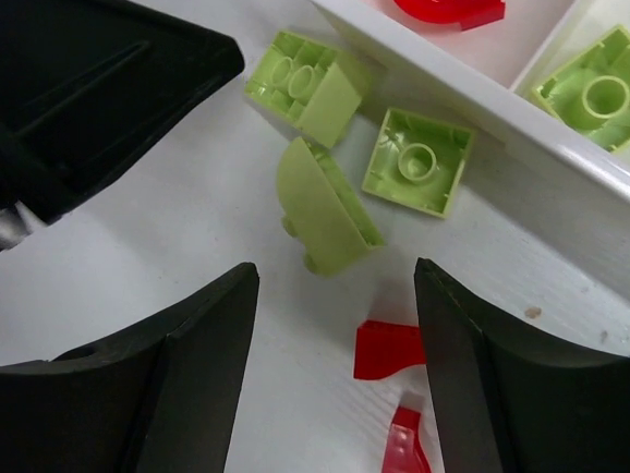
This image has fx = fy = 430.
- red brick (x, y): (x=387, y=349)
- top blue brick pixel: Top blue brick not found.
